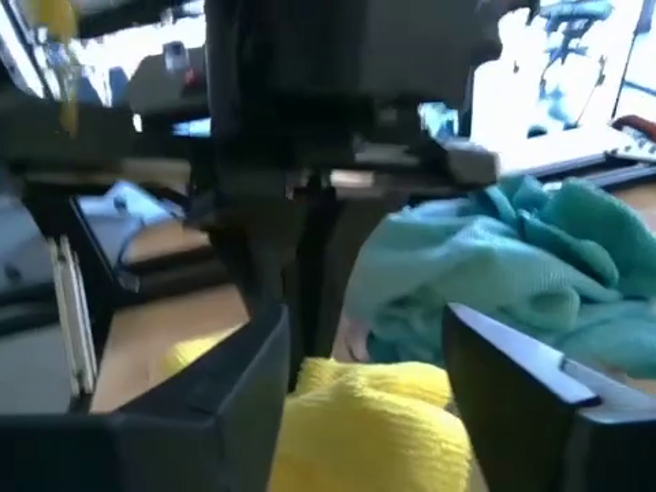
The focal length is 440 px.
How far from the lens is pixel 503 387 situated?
76 millimetres

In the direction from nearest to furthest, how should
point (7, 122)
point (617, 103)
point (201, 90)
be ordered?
point (7, 122) → point (201, 90) → point (617, 103)

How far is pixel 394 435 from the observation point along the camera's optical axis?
133 millimetres

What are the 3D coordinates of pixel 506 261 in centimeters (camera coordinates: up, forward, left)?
(-1.0, 28.3, -11.4)

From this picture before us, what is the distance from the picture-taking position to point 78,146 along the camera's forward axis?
116 mm

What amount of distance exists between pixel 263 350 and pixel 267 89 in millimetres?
90

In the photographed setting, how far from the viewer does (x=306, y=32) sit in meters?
0.119

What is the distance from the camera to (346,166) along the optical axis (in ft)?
0.526

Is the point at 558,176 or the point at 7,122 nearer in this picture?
the point at 7,122

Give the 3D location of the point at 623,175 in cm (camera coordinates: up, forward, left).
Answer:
(9.4, 58.4, -39.3)

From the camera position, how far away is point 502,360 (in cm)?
7.6

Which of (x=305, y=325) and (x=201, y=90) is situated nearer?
(x=305, y=325)

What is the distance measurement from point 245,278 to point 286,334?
76 mm

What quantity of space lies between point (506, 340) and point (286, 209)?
8.7 centimetres

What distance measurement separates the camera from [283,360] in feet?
0.308

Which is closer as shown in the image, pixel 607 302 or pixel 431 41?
pixel 431 41

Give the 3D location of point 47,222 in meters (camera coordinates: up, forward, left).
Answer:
(0.024, 0.439, 0.281)

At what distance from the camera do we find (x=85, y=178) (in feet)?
0.475

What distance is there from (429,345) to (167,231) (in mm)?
457

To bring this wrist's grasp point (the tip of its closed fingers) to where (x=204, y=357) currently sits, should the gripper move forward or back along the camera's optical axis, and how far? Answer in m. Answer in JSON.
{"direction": "back", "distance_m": 0.034}

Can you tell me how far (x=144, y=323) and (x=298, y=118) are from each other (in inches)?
16.69

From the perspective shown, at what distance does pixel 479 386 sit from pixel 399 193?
0.316 ft

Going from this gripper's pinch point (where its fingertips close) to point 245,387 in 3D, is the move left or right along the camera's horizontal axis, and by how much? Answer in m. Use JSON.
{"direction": "left", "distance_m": 0.023}

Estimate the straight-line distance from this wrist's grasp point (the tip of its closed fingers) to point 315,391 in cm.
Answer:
5.6

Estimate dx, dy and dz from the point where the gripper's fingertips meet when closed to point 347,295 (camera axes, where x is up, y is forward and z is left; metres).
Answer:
(-0.023, 0.261, -0.006)

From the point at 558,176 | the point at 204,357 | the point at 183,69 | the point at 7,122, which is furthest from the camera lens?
the point at 183,69

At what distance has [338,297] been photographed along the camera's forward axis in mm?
168
